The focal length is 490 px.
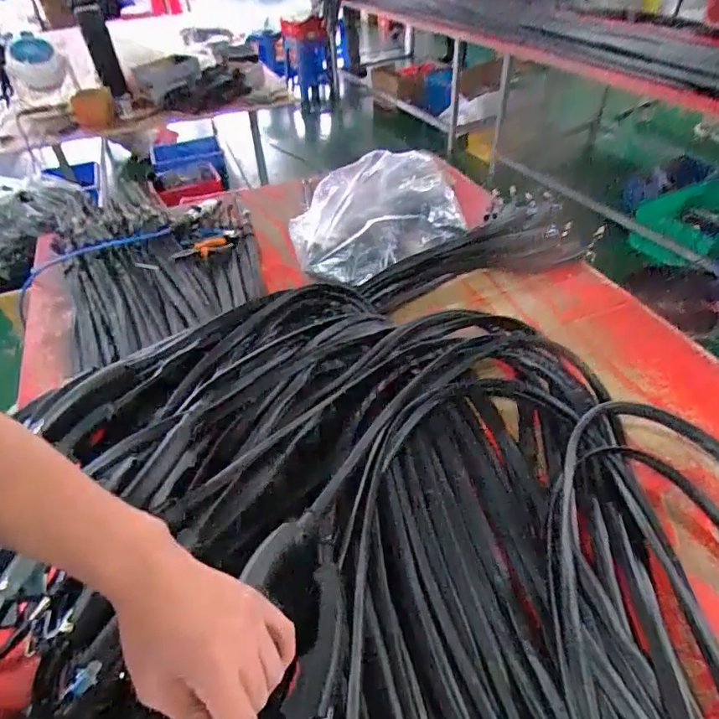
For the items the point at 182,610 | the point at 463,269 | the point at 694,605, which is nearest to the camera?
the point at 182,610

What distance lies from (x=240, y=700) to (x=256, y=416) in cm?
44.0

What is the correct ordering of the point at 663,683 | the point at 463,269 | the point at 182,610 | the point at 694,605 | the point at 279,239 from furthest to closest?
the point at 279,239, the point at 463,269, the point at 694,605, the point at 663,683, the point at 182,610

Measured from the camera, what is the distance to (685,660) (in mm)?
561

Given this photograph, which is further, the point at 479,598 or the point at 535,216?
the point at 535,216

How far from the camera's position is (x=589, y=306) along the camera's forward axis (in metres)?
1.037

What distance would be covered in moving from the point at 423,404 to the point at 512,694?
0.398 metres

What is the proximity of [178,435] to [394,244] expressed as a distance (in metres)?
0.669

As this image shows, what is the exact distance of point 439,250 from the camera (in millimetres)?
1138

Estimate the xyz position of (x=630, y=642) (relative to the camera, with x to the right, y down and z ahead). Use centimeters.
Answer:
(31.2, 32.6, 56.8)

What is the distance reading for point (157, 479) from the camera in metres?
0.640

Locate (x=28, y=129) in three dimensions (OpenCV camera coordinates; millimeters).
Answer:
(-1340, -930, 1994)

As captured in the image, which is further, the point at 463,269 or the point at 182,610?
the point at 463,269

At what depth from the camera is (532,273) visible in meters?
1.108

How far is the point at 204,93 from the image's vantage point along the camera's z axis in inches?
89.76

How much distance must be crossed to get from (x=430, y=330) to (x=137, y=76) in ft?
7.423

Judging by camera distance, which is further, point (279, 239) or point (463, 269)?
point (279, 239)

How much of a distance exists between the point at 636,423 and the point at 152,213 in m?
1.201

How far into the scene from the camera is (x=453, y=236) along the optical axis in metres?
1.158

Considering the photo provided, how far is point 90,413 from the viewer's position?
0.797m

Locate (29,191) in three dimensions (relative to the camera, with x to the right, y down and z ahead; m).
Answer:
(-1.020, -0.520, 1.525)

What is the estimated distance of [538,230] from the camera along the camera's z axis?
117.8 cm

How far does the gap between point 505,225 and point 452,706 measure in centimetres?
96.5
